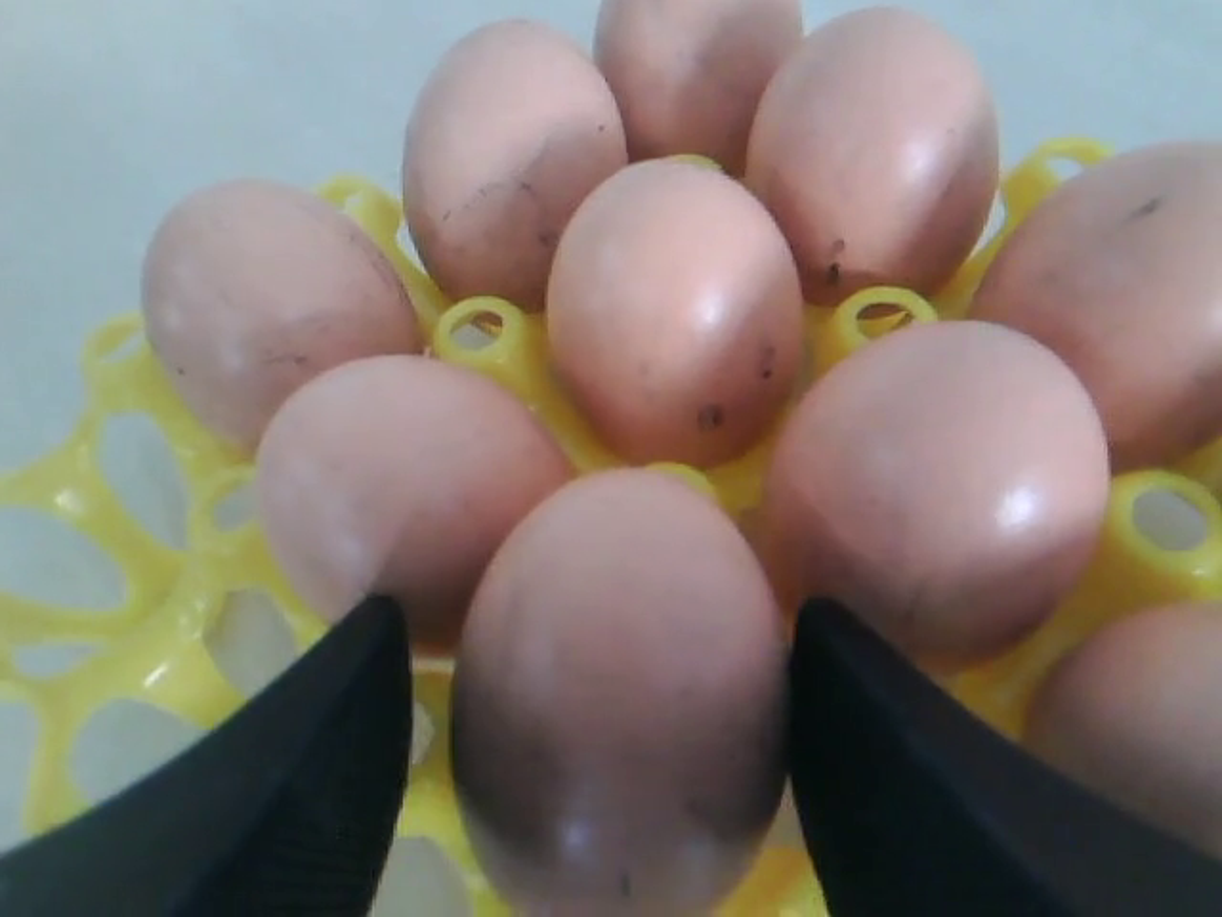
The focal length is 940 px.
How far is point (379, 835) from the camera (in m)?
0.102
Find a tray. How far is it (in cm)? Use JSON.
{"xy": [115, 478], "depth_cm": 20.6}
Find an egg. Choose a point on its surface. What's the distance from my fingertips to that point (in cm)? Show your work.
Where the fingertips would meet: pixel (603, 667), depth ≈ 12.0 cm
Egg: pixel (623, 736), depth ≈ 9.5 cm
Ahead = object depth − fingertip depth = 9.5 − 12.0 = -2.5 cm
Right of the fingertips ≈ 0.2 cm
Down from the fingertips ≈ 0.0 cm
Total distance = √(ahead² + right² + down²) = √((-2.5)² + 0.2² + 0.0²) = 2.5 cm
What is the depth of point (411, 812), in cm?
12.0
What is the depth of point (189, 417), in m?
0.167
